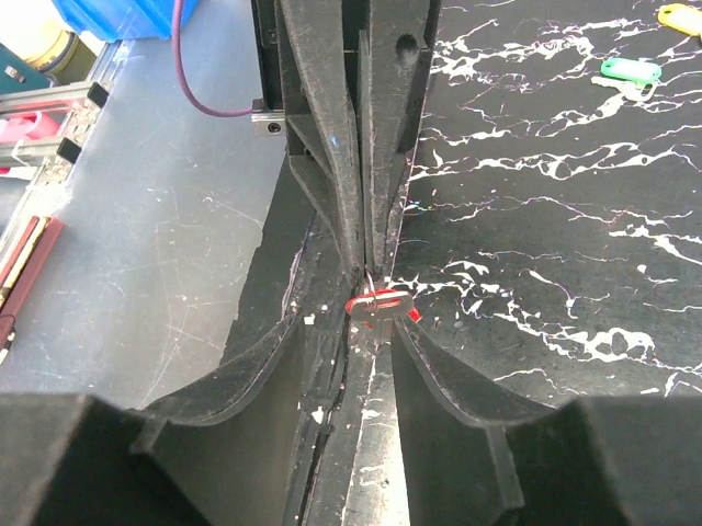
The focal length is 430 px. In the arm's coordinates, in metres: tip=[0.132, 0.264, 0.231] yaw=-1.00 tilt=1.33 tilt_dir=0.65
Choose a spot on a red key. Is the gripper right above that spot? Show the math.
Red key: pixel (378, 306)
Where the gripper would land: (440, 408)
Gap right in the picture ≈ 0.010 m (measured in the arm's xy plane; from this camera angle, the point appears left of the landing spot)
Gap up in the picture ≈ 0.009 m
Picture right, in the arm's axes = (cos(yaw), sin(yaw)) = (cos(-1.00), sin(-1.00)) = (0.540, -0.841)
Picture up, in the arm's axes = (-sin(yaw), cos(yaw)) = (0.841, 0.540)
Move = gap right * picture right + gap up * picture up = 0.010 * (0.540, -0.841) + 0.009 * (0.841, 0.540) = (0.013, -0.004) m
New position = tip + move = (0.132, 0.264) + (0.013, -0.004) = (0.145, 0.260) m
Distance to move = sqrt(0.013^2 + (-0.004)^2) = 0.014 m
Lined up (within 0.02 m)? 0.014 < 0.02, so yes
